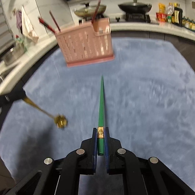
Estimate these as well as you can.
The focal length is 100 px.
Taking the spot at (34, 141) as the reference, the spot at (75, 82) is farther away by 103 mm.
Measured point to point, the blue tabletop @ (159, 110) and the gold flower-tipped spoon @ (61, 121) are 215 mm apart.
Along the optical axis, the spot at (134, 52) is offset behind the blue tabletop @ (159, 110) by 176 mm.
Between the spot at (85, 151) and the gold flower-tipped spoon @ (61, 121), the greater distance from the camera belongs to the gold flower-tipped spoon @ (61, 121).
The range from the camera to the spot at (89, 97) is 259 mm.
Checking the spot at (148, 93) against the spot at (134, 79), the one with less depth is the spot at (148, 93).
